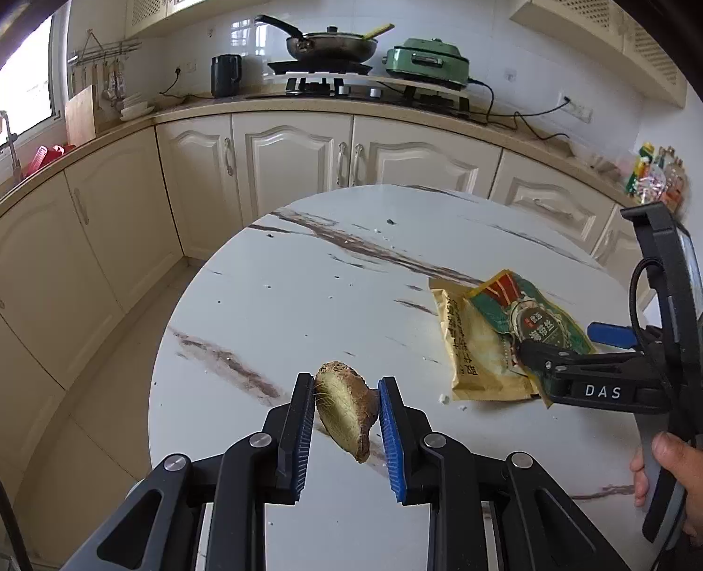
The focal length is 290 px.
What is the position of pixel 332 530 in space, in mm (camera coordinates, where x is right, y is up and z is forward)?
(-9, -121, 111)

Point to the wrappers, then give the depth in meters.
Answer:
(499, 339), 0.200 meters

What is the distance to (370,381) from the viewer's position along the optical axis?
0.18m

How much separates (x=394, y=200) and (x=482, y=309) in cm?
23.9

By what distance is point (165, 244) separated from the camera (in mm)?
1201

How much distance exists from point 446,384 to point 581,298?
239mm

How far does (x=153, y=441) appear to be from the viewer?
0.432 feet

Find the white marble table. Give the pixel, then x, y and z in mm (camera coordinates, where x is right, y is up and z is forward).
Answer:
(297, 301), at (-43, -13, 235)

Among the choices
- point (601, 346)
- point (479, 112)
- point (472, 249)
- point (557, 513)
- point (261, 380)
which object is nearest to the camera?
point (557, 513)

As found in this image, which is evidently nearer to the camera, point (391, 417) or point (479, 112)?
point (391, 417)

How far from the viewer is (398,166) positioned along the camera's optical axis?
2.635 ft

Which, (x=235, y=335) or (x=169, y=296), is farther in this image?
(x=169, y=296)

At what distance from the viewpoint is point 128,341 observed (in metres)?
1.02

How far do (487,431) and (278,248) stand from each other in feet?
0.80

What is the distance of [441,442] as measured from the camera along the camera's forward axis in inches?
2.95

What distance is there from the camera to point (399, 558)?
0.10 meters

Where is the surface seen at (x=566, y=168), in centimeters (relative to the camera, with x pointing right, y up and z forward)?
(59.6, 34.4, 62.8)

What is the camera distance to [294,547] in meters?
0.10

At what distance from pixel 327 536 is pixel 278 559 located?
2.9 centimetres
